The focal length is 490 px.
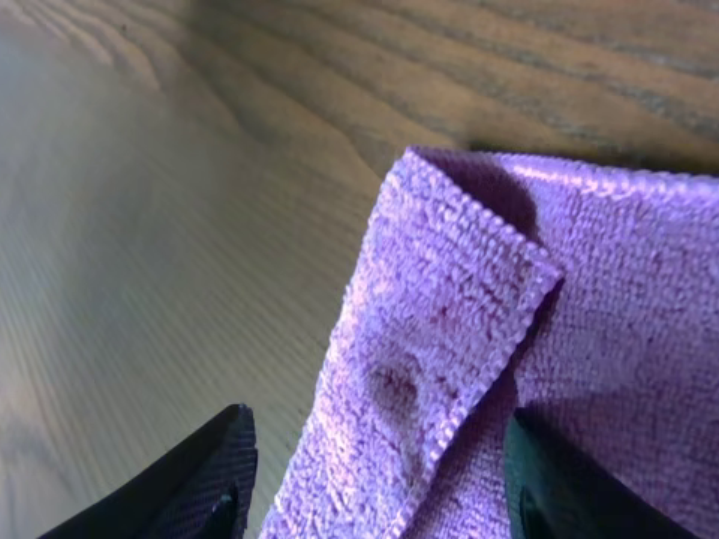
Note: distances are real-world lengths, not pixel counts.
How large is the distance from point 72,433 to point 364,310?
196 millimetres

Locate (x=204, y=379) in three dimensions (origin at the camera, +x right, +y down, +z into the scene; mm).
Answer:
(-56, 40, 178)

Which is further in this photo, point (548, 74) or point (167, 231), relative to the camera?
point (167, 231)

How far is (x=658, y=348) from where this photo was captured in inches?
3.21

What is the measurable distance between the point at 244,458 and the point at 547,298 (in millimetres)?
64

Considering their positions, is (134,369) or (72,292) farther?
(72,292)

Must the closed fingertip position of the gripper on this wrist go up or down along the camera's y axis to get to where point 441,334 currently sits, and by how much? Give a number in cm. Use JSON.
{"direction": "up", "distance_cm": 2.1}

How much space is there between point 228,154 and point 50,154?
0.596 ft

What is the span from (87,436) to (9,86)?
11.66 inches

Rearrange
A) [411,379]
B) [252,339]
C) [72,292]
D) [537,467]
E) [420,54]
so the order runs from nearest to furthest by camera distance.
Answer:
[537,467], [411,379], [420,54], [252,339], [72,292]

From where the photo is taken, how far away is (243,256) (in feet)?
0.572

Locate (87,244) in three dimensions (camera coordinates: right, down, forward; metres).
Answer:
(-0.139, -0.013, 0.253)

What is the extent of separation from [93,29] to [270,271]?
228 mm

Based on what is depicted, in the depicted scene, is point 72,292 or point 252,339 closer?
point 252,339

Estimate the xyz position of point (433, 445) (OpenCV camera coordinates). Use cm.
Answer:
(1.5, 3.5, 9.7)

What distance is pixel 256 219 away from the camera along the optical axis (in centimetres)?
17.3

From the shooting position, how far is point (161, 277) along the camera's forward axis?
0.205 metres

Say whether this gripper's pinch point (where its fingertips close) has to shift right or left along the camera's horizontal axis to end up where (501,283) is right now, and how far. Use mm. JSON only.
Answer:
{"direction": "right", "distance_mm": 24}

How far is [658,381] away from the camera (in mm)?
82

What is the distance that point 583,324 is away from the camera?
0.292ft

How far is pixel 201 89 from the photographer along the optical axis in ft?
0.681

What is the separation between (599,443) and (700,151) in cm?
6.0

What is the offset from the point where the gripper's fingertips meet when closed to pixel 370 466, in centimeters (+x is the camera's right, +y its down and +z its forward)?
(-0.1, 1.0, 1.4)

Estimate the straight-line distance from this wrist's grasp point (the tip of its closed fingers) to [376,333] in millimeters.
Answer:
24

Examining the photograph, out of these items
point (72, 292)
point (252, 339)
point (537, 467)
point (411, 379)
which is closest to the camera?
point (537, 467)

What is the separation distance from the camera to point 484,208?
3.72 inches

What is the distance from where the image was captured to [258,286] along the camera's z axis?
16.7cm
